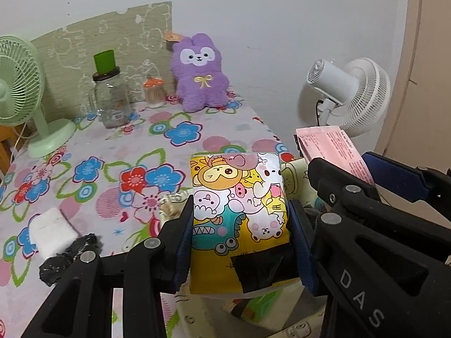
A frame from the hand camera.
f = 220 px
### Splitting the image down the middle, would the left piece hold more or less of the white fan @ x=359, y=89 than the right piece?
less

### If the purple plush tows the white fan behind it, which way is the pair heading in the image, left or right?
left

